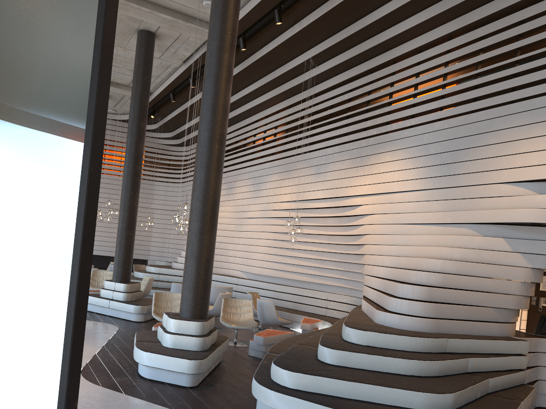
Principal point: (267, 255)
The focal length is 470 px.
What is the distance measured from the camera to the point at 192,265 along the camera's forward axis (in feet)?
19.6

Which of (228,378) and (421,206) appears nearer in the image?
(228,378)

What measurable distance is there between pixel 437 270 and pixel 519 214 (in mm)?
1183

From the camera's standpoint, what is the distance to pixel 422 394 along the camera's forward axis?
13.8 ft

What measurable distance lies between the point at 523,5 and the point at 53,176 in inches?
273

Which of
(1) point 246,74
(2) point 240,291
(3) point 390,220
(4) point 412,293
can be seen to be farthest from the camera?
(2) point 240,291

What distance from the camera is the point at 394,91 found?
8.22 metres

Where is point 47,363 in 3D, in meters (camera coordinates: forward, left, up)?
(1.35, 0.63, -0.31)

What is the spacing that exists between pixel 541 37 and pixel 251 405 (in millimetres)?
5738

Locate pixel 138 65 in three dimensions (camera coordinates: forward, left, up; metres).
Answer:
(9.79, 2.69, 3.95)

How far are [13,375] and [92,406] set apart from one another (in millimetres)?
3474

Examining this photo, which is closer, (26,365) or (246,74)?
(26,365)

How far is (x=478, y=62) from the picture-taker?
6743 millimetres

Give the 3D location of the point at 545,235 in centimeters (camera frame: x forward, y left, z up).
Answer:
(592, -351, 25)

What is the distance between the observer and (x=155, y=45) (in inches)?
413

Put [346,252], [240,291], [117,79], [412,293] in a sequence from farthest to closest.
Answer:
[117,79] > [240,291] > [346,252] > [412,293]

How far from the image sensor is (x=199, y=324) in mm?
5812

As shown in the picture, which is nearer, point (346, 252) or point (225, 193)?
point (346, 252)

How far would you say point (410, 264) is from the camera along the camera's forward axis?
668 cm

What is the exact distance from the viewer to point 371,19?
770 centimetres

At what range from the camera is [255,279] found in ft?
40.0

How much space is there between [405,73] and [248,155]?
5731 mm

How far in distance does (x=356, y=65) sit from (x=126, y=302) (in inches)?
256
